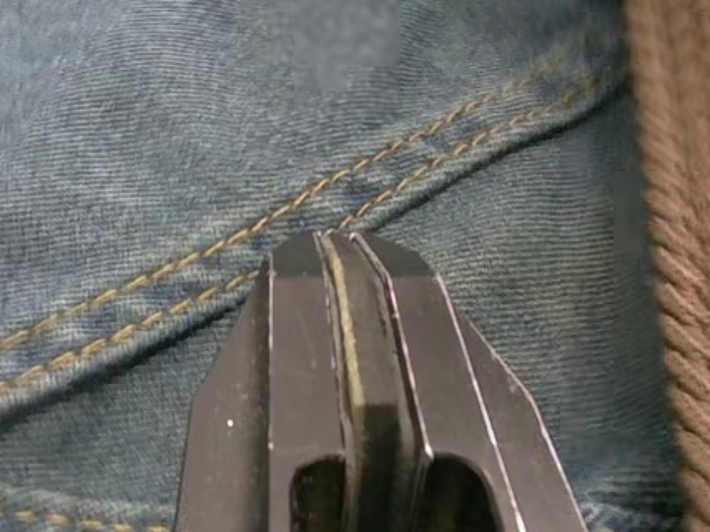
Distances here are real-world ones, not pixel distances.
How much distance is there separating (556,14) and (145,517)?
0.372 ft

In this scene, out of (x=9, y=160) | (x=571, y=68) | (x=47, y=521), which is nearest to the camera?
(x=47, y=521)

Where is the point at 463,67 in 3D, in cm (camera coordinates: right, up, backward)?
(2.0, 3.7, -12.2)

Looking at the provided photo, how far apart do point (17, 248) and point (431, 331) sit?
0.06 meters

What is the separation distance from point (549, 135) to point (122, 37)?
0.08 metres

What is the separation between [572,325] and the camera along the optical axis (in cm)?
10.3

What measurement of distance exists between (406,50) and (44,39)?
0.07 m

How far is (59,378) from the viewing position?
0.08 meters

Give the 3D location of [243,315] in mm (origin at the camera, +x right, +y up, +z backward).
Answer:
(-12, -5, -69)

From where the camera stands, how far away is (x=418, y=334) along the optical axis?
6.7 cm

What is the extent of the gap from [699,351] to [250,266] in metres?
0.06

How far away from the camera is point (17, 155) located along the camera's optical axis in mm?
98

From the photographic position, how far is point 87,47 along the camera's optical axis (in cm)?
11.0

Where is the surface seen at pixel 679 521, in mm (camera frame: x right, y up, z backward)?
(36, -29, -77)

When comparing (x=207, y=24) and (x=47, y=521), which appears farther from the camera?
(x=207, y=24)

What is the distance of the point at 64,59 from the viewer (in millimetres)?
109

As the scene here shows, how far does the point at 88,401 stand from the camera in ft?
0.28

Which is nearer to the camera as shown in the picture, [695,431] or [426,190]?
[695,431]

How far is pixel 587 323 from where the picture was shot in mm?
103

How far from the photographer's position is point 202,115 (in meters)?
0.11

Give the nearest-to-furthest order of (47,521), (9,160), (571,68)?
1. (47,521)
2. (9,160)
3. (571,68)

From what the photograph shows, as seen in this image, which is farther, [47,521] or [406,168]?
[406,168]
